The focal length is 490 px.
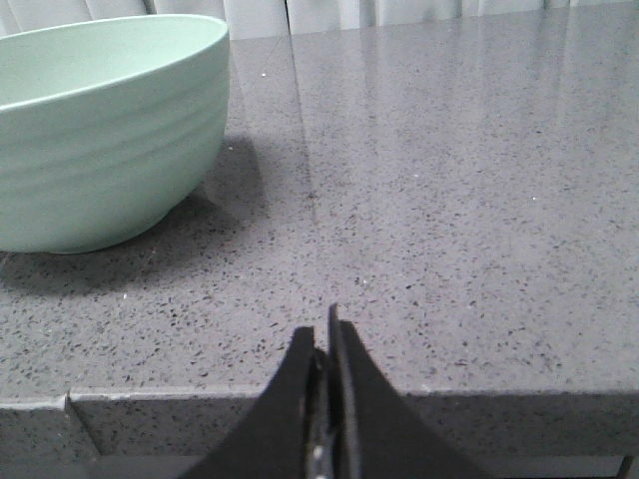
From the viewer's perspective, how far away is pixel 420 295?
0.218 m

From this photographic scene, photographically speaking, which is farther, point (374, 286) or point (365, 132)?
point (365, 132)

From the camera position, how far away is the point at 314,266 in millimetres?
243

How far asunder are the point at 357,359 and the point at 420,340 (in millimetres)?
109

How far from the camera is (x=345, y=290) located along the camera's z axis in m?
0.226

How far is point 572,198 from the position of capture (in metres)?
0.272

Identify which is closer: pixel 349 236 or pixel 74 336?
pixel 74 336

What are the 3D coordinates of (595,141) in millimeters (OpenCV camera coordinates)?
(184, -57, 327)

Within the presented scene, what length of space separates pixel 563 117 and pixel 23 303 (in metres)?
0.369

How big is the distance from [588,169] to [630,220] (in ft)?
0.190

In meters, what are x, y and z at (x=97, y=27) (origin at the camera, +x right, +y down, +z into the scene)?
(-0.150, -0.138, 0.341)

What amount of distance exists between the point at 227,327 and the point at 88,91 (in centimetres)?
10.9

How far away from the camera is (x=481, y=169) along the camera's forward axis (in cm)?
31.1

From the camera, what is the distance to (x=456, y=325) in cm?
20.1

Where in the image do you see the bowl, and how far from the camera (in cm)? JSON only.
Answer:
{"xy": [101, 140], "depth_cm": 20.1}

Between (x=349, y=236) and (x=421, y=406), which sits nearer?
(x=421, y=406)

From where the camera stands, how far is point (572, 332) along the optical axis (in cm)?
19.2

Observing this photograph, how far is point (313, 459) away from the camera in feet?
0.228
